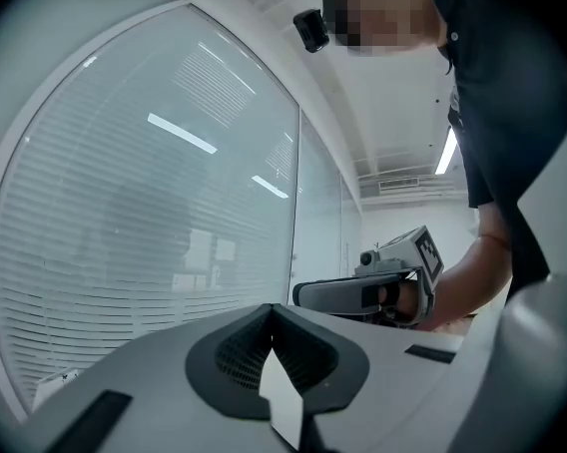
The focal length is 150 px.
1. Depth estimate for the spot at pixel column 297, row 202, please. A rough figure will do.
approx. 0.92 meters
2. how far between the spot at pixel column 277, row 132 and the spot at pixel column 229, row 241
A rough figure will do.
approx. 0.70 meters
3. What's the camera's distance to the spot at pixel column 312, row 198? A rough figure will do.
approx. 1.11 meters
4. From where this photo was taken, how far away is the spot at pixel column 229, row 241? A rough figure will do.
approx. 0.52 meters
